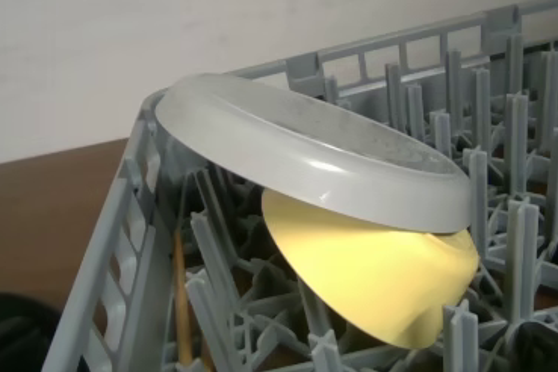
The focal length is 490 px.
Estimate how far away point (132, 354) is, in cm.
25.8
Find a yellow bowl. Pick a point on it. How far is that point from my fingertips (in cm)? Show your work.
Where the fingertips would meet: pixel (271, 346), depth ≈ 9.5 cm
Yellow bowl: pixel (386, 274), depth ≈ 21.3 cm
Forward = object depth - fingertip depth = 21.3 - 9.5 = 11.8 cm
Right of the fingertips ≈ 5.0 cm
Down from the fingertips ≈ 1.2 cm
Straight-line distance = √(forward² + right² + down²) = √(11.8² + 5.0² + 1.2²) = 12.9 cm
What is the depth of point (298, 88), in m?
0.473
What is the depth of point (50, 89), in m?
0.620
